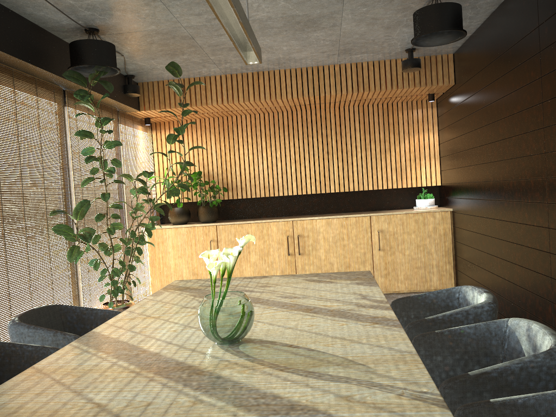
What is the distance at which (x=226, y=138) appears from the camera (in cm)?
832

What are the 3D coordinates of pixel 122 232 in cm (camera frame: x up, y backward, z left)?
(-34, -698, 226)

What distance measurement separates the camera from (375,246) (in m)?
7.55

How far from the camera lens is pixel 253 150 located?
8282 millimetres

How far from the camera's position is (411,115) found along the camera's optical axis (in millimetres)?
8008

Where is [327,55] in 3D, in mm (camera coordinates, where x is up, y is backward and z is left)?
(2063, -6500, -663)

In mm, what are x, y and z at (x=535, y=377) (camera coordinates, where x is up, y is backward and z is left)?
(-722, -2056, -1100)

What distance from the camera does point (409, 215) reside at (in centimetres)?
748

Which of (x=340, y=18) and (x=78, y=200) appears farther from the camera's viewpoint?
(x=78, y=200)

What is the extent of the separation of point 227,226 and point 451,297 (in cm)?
475

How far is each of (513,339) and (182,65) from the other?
212 inches

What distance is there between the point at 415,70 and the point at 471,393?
529 cm

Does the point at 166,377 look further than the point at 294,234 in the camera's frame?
No

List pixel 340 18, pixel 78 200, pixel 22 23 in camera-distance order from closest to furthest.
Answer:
pixel 22 23, pixel 340 18, pixel 78 200

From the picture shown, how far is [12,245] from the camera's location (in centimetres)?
452

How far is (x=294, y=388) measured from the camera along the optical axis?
1.84 m

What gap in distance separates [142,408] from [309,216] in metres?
6.33

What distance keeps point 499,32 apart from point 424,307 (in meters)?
3.26

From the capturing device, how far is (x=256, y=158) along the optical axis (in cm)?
828

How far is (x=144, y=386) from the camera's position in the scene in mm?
1961

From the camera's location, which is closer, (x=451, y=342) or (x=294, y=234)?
(x=451, y=342)

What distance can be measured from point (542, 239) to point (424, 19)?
7.54 feet

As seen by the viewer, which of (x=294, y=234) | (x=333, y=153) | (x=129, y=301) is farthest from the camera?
(x=333, y=153)
